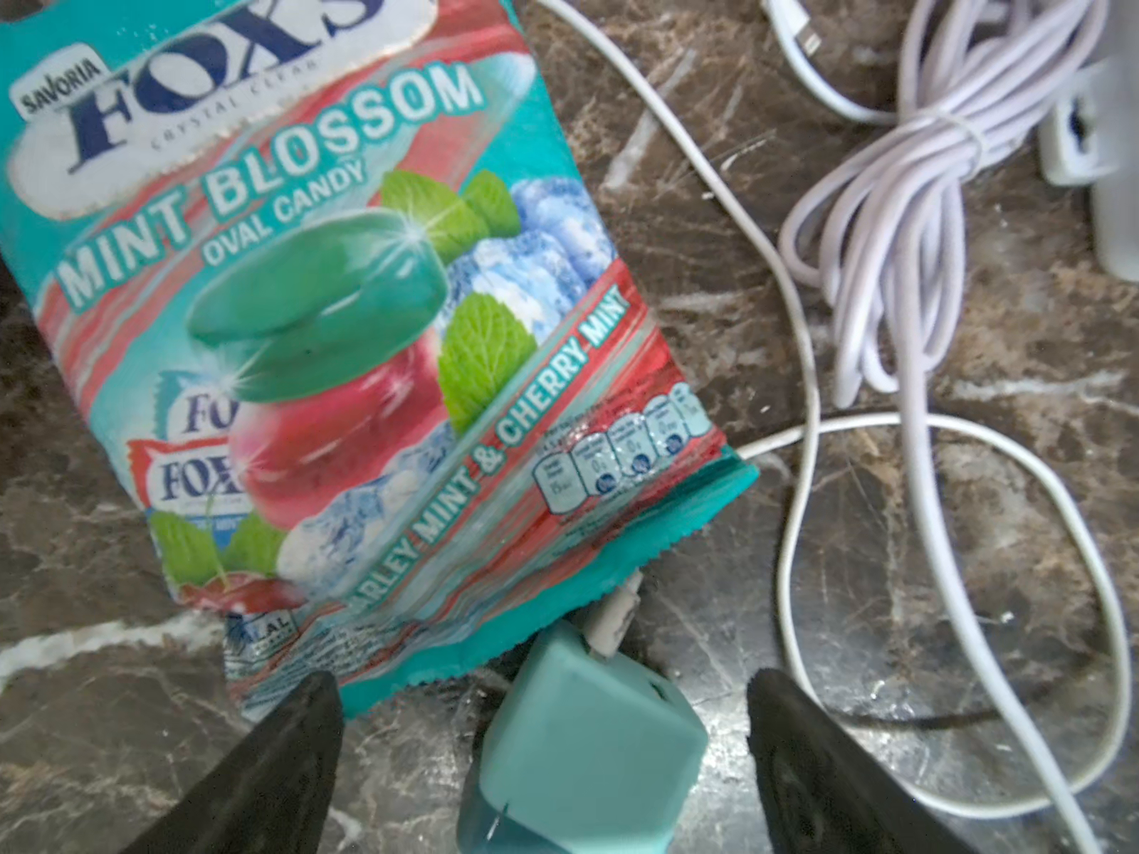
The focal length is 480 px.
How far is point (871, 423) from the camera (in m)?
0.128
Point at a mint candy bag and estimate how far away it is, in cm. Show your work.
Location: (325, 310)
Endpoints: (89, 424), (573, 164)
Size in the image = √((573 − 89)² + (424 − 164)²) = 549 px
Actual size ≈ 11.5 cm
Distance from the camera = focal length × actual size ÷ size in the image = 480 × 11.5 ÷ 549 = 10.1 cm
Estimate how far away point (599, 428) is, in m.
0.098
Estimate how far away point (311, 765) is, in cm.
8.2
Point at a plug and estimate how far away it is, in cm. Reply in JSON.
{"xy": [587, 740], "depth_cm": 9.8}
